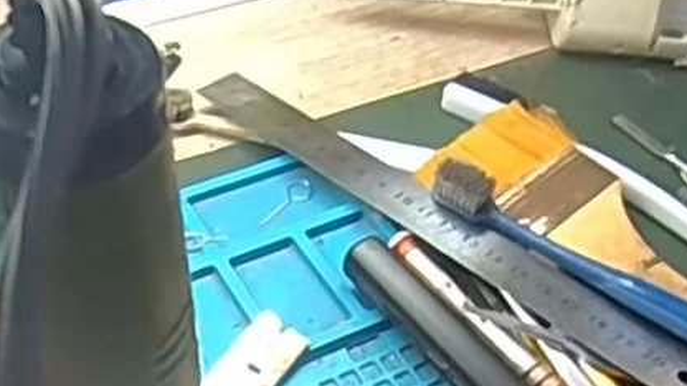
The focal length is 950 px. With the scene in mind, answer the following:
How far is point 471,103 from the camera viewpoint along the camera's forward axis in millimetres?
417

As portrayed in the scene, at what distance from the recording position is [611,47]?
454mm

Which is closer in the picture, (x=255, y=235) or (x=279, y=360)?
(x=279, y=360)

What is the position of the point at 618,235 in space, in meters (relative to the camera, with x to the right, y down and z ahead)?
(0.099, 0.015, 0.364)

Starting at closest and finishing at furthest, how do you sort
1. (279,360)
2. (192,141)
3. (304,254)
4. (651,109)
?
(279,360) < (304,254) < (192,141) < (651,109)

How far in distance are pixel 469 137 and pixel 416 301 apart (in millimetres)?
92

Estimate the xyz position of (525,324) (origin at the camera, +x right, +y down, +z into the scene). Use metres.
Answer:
(0.060, 0.043, 0.333)

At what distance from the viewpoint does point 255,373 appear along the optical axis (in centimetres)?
31.1

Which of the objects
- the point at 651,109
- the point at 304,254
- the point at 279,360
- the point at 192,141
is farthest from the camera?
the point at 651,109

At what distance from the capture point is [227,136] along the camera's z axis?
40.0 cm

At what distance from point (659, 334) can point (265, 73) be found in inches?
7.88

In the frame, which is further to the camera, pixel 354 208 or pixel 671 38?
pixel 671 38

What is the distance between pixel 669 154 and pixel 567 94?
5.2 centimetres

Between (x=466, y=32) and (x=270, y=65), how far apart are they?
0.102 meters

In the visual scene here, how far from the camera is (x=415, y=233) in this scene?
1.157 feet

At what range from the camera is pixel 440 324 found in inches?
12.44

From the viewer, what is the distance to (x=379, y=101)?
1.368ft

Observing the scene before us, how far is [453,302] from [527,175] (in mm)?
73

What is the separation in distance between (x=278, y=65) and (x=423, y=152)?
3.66 inches

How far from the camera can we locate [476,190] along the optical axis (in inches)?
14.13

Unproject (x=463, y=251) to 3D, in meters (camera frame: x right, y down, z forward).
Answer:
(0.042, 0.021, 0.352)

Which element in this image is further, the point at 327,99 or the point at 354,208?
the point at 327,99

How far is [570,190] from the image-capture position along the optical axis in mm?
376
